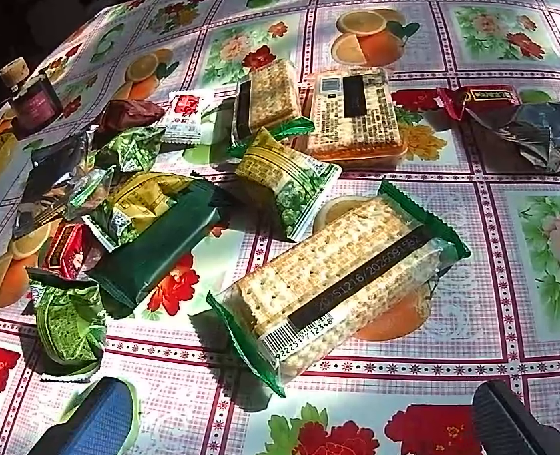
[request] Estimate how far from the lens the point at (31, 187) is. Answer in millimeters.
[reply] The camera sees the point at (31, 187) at a depth of 290mm.
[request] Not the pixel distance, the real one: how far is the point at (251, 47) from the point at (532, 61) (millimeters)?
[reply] The distance separating the point at (251, 47) and the point at (532, 61) is roughly 265mm.
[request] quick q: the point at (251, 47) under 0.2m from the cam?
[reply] No.
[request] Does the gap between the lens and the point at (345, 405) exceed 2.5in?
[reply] Yes.
